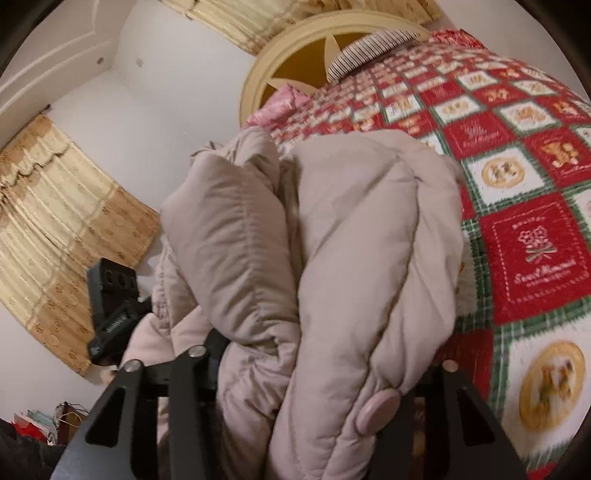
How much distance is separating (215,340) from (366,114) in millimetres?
545

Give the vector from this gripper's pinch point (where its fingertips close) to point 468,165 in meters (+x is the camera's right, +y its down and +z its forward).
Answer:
(0.185, -0.125, 0.036)

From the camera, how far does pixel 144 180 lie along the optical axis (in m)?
1.65

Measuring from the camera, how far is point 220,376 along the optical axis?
2.68 inches

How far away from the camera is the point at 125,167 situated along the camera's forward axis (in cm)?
150.2

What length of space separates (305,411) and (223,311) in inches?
1.76

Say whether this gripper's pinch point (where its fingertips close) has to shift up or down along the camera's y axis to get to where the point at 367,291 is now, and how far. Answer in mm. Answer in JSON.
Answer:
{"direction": "up", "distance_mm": 24}

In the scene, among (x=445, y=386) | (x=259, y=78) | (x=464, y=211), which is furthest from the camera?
(x=259, y=78)

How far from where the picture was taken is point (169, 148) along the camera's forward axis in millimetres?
1855

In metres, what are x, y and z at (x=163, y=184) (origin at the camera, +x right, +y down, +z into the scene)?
(-1.161, -0.617, 1.789)

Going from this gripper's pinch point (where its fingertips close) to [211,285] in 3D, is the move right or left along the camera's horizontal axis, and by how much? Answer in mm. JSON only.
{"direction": "left", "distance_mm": 30}

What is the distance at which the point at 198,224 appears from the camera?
0.08 metres

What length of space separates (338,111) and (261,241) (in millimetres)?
711

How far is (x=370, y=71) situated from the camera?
800 millimetres

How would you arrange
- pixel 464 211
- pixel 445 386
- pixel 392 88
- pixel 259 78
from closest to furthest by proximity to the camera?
pixel 445 386 → pixel 464 211 → pixel 392 88 → pixel 259 78

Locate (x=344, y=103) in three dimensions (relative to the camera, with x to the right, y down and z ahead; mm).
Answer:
(190, -500, 628)

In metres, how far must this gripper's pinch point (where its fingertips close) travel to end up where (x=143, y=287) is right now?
1.84

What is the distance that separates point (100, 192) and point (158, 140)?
80.1 centimetres

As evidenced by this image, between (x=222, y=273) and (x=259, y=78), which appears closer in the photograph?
(x=222, y=273)

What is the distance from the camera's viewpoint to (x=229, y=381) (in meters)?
0.07

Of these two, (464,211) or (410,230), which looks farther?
(464,211)

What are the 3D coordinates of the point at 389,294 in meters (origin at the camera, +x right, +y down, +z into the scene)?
(0.030, 0.013, 0.061)

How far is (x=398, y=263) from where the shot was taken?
0.208 ft

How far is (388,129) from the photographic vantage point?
325mm

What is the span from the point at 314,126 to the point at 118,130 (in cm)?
199.9

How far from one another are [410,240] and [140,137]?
2390 mm

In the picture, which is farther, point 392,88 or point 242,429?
point 392,88
